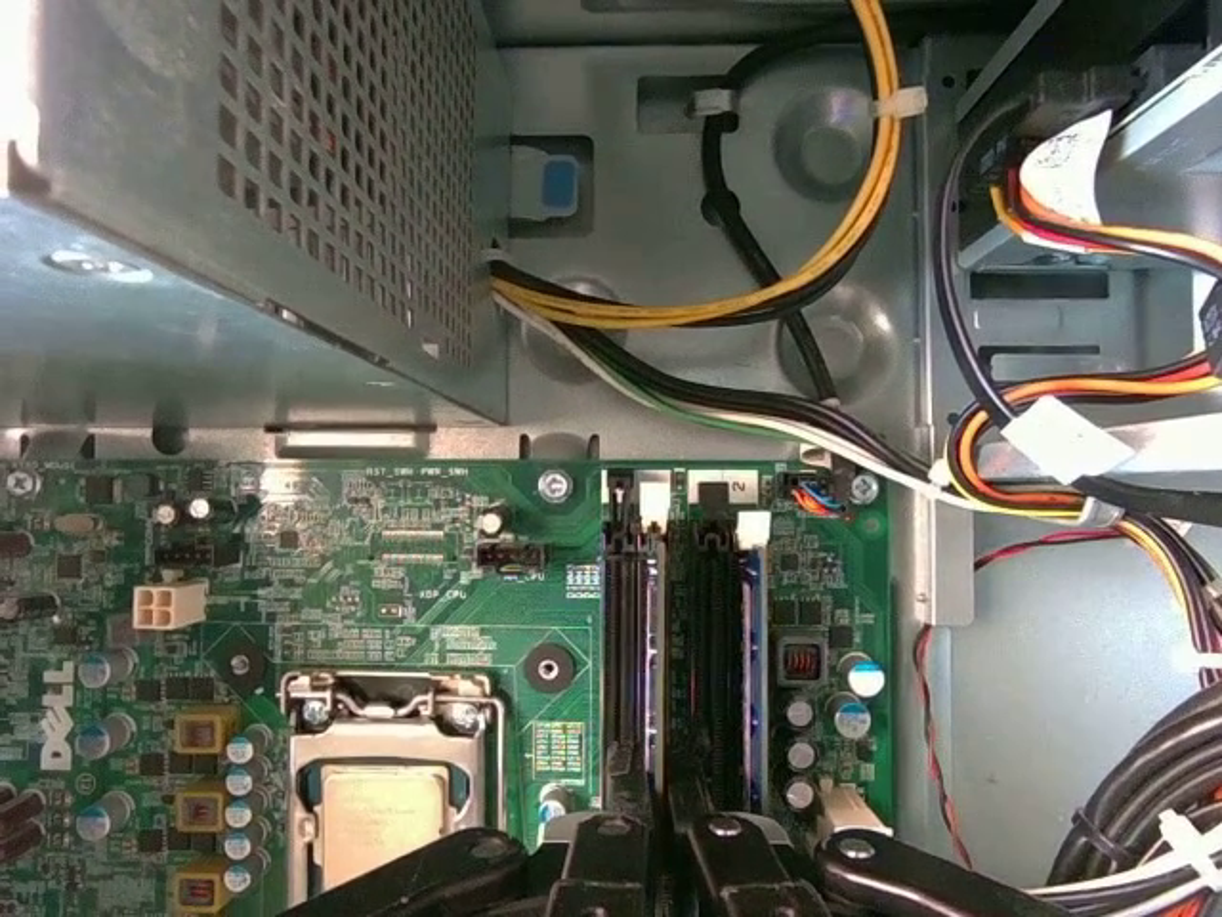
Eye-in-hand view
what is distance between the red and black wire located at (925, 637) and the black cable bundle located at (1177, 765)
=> Approx. 6.2 cm.
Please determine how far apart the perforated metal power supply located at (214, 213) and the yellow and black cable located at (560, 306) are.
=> Approx. 10.8 cm.
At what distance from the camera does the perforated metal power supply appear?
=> Approx. 5.9 cm.
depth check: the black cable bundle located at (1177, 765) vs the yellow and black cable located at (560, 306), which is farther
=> The yellow and black cable.
